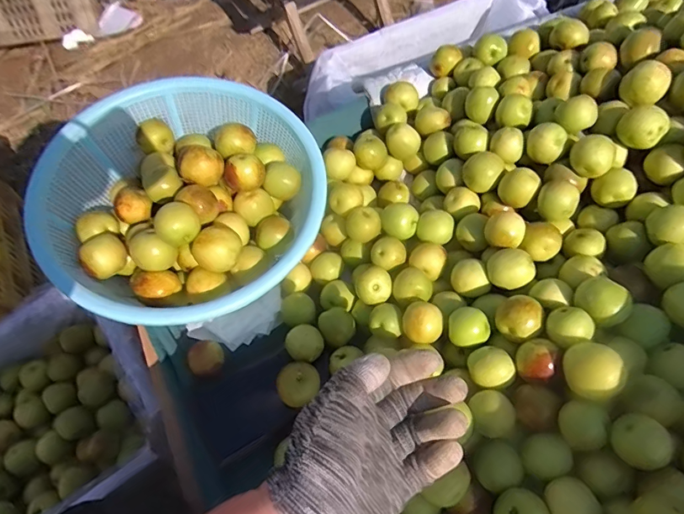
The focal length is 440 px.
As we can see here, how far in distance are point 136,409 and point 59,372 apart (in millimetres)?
152

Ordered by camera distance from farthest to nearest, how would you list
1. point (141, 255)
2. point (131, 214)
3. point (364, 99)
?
point (364, 99)
point (131, 214)
point (141, 255)

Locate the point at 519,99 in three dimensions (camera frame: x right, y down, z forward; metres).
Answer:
(0.182, -0.163, 0.459)

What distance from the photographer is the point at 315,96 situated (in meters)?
0.76

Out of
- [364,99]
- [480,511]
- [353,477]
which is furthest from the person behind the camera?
[364,99]

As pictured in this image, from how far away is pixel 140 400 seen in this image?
21.69 inches

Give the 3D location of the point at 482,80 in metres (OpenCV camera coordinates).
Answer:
(0.158, -0.199, 0.502)

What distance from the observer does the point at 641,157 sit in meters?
0.43

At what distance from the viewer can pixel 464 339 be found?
380 mm

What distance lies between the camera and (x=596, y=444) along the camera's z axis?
0.31m

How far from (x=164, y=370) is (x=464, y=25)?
83.8 cm

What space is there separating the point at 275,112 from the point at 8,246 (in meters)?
0.58

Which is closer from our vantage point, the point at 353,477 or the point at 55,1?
the point at 353,477

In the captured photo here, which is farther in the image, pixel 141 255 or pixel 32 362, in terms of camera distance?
pixel 32 362

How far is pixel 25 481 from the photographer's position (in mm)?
575

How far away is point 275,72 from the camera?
1.09 metres

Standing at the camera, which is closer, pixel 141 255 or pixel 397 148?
pixel 141 255

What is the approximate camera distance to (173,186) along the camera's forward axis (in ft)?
1.41

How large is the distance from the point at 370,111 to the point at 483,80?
13.5cm

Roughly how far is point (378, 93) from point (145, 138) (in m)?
0.28

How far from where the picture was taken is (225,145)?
0.44 metres

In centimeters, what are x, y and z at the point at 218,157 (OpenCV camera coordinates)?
(-11.8, -9.5, 42.0)

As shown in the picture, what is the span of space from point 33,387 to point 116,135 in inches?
15.63
